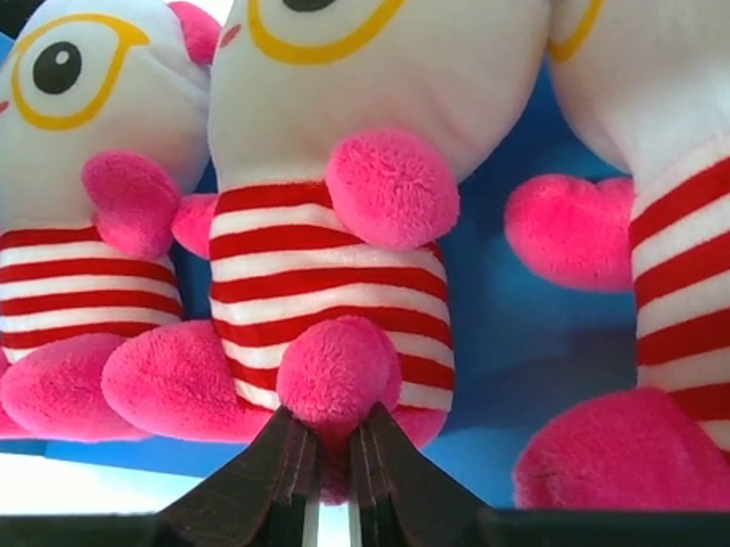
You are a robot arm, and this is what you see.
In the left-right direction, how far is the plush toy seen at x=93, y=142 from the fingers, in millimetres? 83 mm to the left
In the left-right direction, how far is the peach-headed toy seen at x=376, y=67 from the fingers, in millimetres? 12 mm to the right
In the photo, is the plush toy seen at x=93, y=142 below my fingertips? no
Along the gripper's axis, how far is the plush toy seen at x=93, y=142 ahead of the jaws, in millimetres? 109 mm
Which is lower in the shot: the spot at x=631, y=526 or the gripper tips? the spot at x=631, y=526
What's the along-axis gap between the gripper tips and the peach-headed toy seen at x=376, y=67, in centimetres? 6 cm
